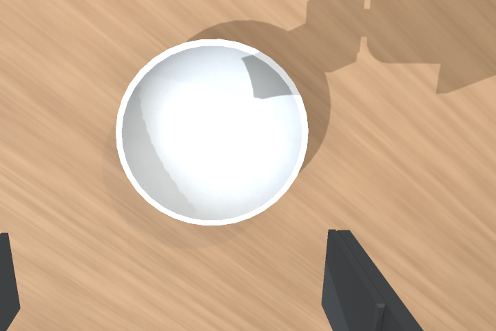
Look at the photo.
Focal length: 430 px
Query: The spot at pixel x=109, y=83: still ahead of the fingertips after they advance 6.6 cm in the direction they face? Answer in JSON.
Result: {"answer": true}
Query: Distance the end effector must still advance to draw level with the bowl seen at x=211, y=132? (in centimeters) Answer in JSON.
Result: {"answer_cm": 13.0}
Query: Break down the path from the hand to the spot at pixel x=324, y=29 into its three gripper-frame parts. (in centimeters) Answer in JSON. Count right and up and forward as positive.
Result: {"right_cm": 7.4, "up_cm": 6.0, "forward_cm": 13.2}
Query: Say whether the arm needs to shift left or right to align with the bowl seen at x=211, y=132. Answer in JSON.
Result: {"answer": "right"}
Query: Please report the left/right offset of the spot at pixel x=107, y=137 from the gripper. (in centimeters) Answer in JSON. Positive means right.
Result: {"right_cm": -4.4}
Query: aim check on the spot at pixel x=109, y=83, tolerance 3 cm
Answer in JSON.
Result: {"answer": false}
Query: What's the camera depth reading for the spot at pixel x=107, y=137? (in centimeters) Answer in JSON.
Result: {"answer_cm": 24.4}
